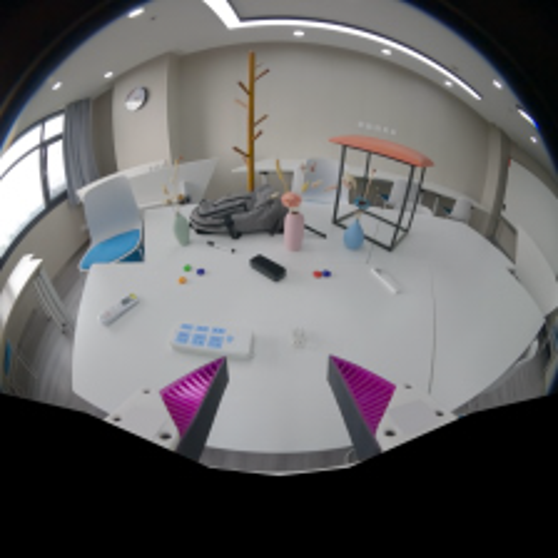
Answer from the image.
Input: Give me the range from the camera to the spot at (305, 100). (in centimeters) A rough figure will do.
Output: That's 203 cm.
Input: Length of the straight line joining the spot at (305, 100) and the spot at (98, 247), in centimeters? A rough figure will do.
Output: I'd say 272 cm.
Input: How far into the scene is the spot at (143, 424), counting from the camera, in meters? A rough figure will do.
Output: Somewhere near 0.06 m.
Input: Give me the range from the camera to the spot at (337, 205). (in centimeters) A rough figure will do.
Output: 104 cm, roughly.
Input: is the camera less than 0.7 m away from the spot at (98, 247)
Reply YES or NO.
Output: NO
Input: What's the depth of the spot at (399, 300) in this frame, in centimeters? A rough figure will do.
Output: About 67 cm from the camera.
